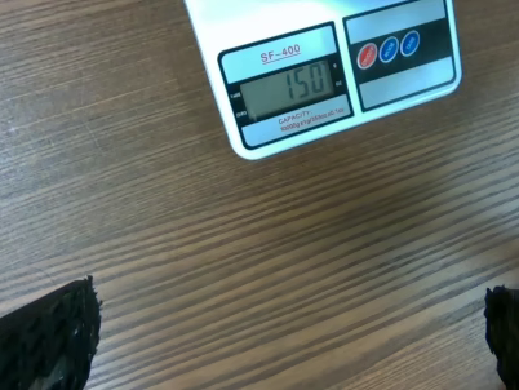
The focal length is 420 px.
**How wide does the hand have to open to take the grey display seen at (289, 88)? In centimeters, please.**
2.1 centimeters

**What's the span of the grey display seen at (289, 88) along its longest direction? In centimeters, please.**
5.0 centimeters

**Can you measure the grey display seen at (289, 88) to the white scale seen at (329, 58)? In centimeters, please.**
2.8 centimeters

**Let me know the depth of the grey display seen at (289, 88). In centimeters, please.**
23.3 centimeters

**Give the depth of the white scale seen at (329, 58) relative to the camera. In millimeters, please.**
236 millimeters

